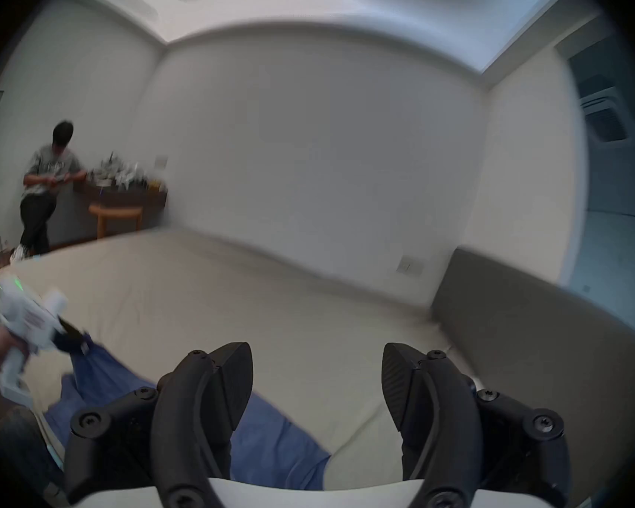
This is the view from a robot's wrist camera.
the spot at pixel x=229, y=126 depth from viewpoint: 127.2 centimeters
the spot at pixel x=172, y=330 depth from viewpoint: 50.6 centimeters
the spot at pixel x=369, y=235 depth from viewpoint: 129.2 centimeters
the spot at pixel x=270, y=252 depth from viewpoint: 140.0 centimeters
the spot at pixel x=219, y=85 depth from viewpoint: 121.3 centimeters
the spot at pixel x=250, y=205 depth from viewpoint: 136.0 centimeters
